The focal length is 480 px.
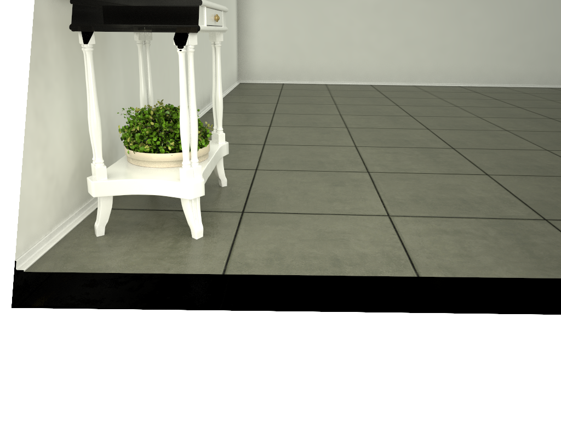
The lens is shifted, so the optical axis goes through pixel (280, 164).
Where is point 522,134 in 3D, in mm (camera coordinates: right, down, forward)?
(1767, -224, 3527)

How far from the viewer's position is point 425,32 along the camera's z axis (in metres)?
6.48

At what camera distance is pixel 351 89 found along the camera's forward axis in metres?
6.08

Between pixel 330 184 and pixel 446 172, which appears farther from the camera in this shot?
pixel 446 172

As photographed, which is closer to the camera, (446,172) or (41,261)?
(41,261)

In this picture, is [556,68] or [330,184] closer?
[330,184]

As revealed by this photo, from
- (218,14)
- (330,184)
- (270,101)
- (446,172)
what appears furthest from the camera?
(270,101)

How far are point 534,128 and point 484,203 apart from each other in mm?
2018

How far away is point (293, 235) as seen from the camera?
68.4 inches

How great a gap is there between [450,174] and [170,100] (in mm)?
1807

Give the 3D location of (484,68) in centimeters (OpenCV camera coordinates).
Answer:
(277, -131, 657)

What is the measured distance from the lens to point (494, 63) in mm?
6552

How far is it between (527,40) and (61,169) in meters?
6.47

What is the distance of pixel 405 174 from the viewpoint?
249 centimetres

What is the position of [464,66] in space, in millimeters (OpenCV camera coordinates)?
(2500, -1334, 6580)

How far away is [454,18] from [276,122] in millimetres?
3824

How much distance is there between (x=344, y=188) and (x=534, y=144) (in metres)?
1.69

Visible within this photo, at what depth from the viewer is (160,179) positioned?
1659 mm

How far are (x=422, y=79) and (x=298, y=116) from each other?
125 inches

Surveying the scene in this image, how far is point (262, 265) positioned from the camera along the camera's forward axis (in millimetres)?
1516

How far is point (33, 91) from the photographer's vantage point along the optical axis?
1543mm

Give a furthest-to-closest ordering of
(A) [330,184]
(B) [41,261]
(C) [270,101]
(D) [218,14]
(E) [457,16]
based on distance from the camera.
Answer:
(E) [457,16] → (C) [270,101] → (A) [330,184] → (D) [218,14] → (B) [41,261]

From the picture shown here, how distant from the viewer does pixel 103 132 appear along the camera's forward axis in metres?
2.10
